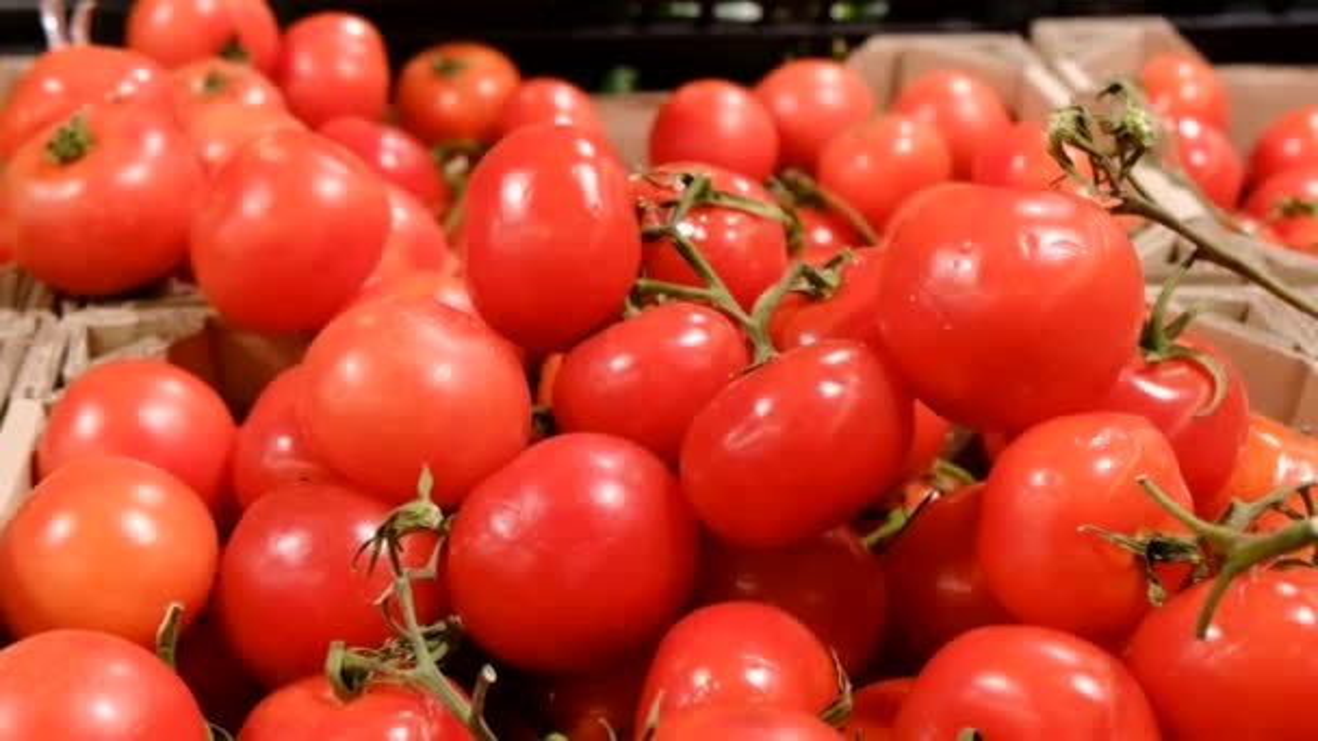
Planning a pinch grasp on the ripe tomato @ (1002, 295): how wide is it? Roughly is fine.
Approximately 7 centimeters
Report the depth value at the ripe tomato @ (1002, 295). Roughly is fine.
Approximately 53 centimeters
